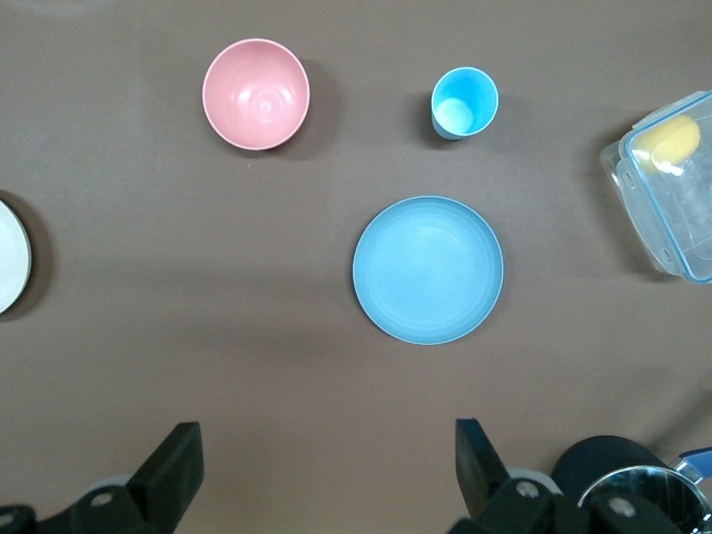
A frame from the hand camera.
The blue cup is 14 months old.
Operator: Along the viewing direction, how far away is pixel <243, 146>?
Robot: Approx. 54.4 cm
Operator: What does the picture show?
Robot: A top-down view of a grayish-brown surface with a pink bowl, a blue cup, a blue plate, a partly visible white round item, a clear container holding something yellow, and a dark pot-like item with a blue handle near black gripper parts.
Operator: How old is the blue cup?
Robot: 14 months
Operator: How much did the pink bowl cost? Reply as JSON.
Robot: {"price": null, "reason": "can't tell from the photo"}
